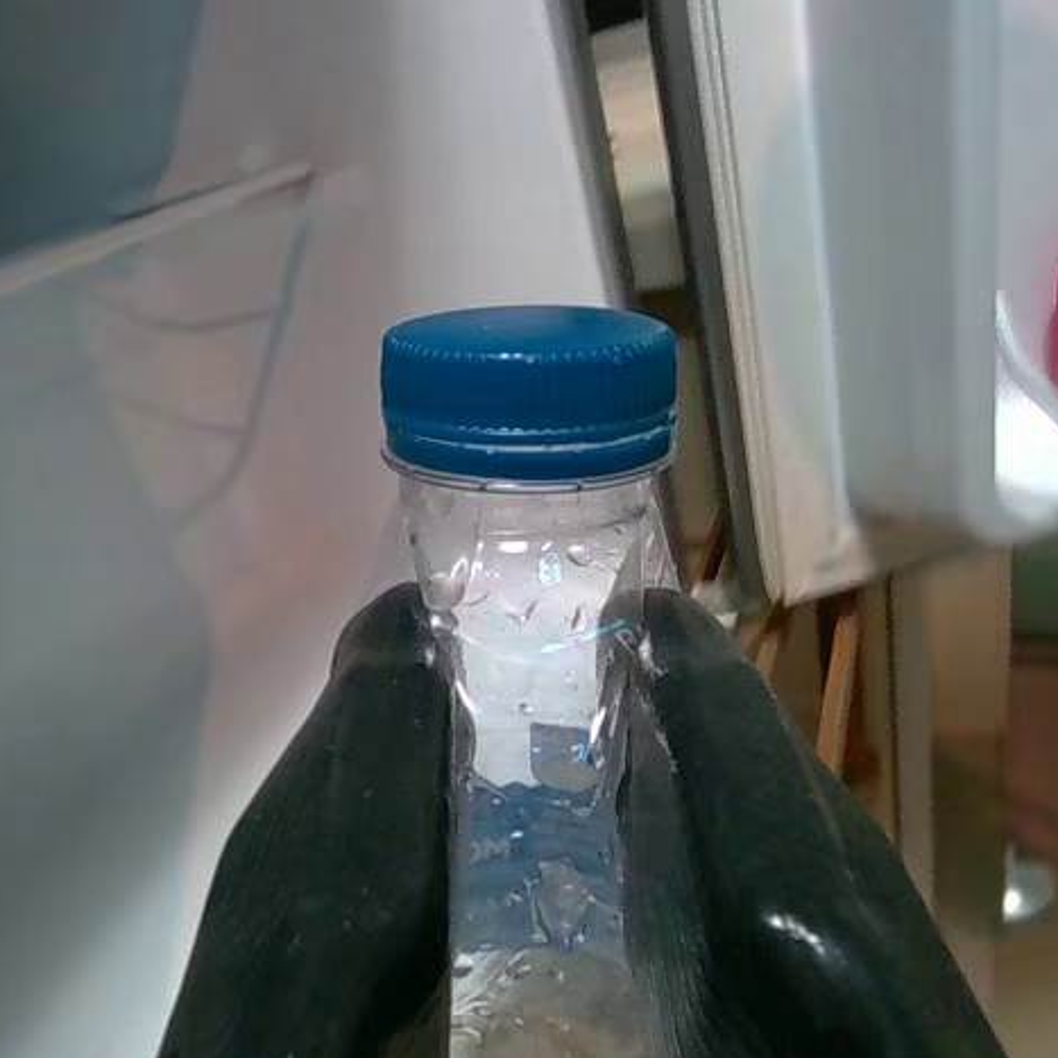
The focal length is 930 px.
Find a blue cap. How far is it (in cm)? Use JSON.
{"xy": [519, 395], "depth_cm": 7.5}
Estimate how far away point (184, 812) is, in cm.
32.7
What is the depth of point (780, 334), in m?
0.31
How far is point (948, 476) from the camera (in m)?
0.30
